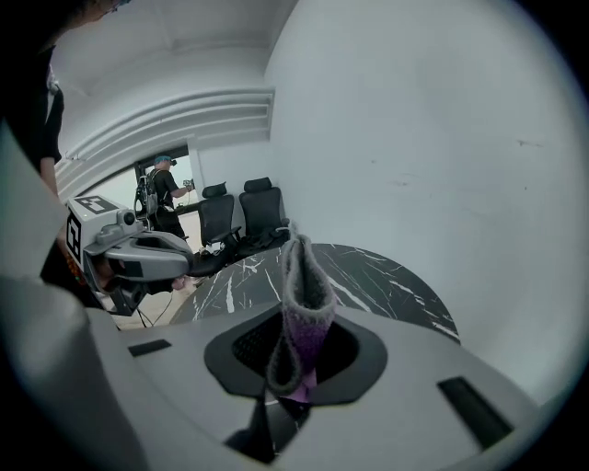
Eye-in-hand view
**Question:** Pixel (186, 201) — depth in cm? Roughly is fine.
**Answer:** Roughly 159 centimeters

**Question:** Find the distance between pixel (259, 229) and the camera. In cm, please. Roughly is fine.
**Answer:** Roughly 157 centimeters

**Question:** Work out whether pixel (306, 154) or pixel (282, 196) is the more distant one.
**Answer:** Pixel (282, 196)

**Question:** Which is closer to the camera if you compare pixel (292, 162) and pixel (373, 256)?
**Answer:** Pixel (373, 256)

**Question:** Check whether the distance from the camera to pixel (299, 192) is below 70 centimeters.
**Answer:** No

